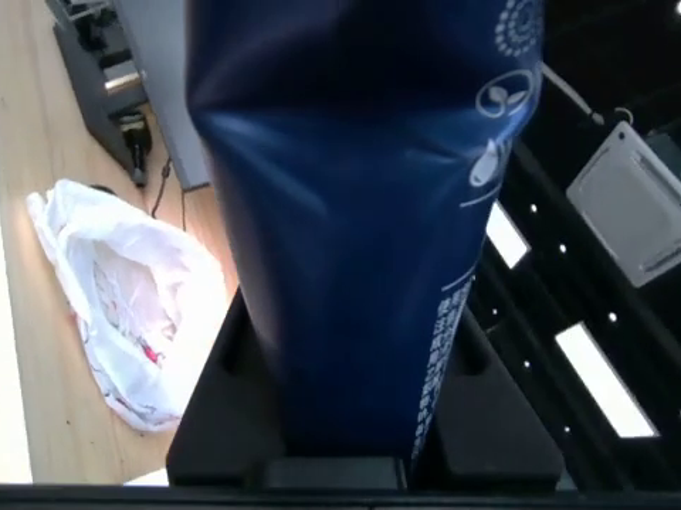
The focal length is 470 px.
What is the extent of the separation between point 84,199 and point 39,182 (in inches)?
2.26

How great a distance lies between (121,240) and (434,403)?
0.563m

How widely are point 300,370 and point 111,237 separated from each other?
54.1 cm

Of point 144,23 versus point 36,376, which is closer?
point 36,376

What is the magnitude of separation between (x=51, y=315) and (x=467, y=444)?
16.26 inches

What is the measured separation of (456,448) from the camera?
7.1cm

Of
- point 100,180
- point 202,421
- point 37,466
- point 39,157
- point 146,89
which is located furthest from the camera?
point 146,89

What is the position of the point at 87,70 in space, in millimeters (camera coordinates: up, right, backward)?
(356, -486, -851)

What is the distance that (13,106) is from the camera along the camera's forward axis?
0.490 meters

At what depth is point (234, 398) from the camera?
77 mm

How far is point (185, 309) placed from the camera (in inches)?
26.44

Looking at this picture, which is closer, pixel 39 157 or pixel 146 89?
pixel 39 157

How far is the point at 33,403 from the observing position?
1.024 feet

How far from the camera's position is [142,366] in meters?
0.443

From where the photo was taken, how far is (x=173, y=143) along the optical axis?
0.814 m

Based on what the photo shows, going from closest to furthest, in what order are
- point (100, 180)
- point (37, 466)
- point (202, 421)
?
point (202, 421) → point (37, 466) → point (100, 180)

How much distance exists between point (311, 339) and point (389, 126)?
0.029m

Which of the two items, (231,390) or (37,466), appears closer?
(231,390)

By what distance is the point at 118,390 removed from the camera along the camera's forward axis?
1.369 feet

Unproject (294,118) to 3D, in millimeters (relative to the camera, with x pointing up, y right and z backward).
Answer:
(14, -5, -47)

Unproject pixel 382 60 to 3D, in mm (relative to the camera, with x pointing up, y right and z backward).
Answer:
(19, 4, -44)

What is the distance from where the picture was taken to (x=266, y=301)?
0.060 metres

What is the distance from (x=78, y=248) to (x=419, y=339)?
0.490 m
